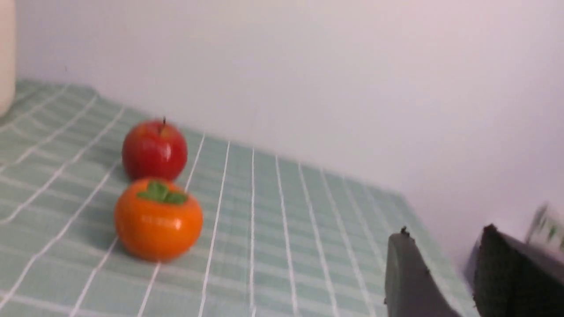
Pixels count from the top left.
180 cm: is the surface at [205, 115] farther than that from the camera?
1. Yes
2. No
2.
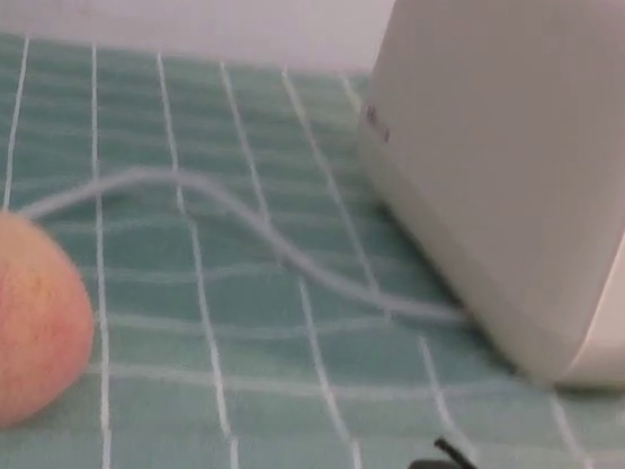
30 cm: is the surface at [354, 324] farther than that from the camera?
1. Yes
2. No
1.
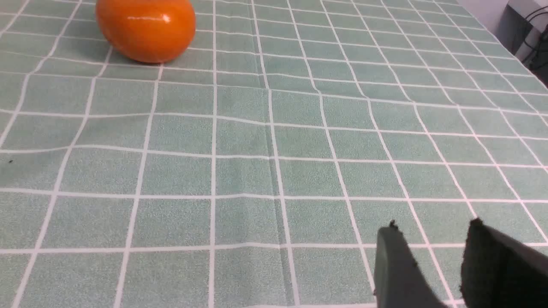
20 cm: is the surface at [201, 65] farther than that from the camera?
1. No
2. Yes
2.
